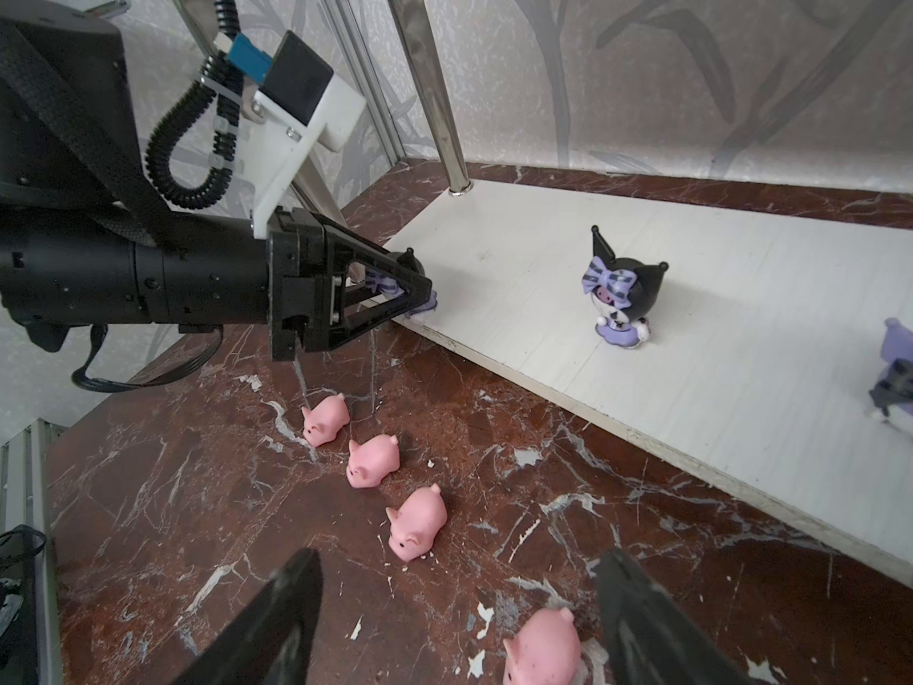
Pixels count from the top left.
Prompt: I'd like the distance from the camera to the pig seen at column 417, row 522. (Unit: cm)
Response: 26.2 cm

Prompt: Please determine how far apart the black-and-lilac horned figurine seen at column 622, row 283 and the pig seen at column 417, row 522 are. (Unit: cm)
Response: 19.2 cm

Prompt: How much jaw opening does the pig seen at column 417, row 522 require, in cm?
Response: 4.1 cm

